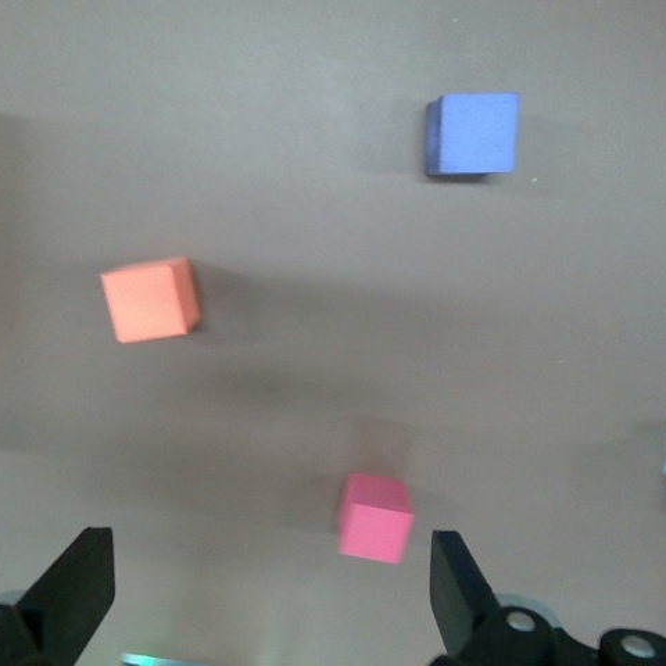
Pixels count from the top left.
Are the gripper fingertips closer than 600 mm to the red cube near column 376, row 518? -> yes
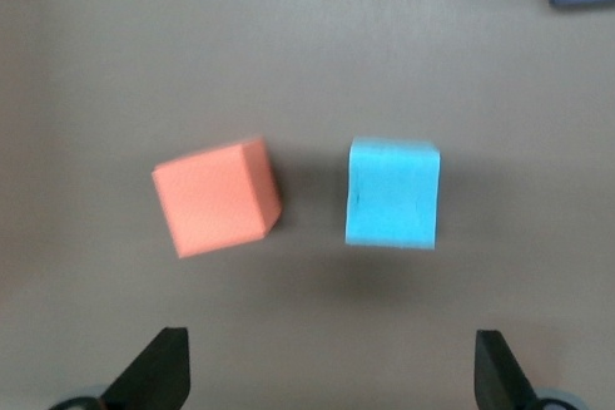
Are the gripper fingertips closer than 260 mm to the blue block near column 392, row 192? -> yes
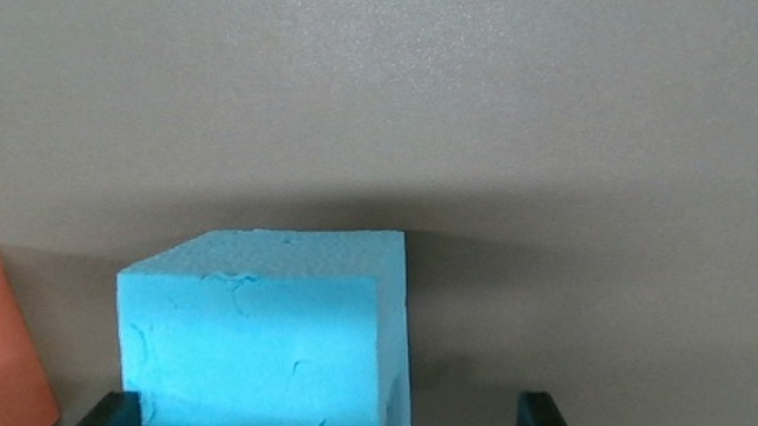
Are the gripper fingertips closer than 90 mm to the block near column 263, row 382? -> yes
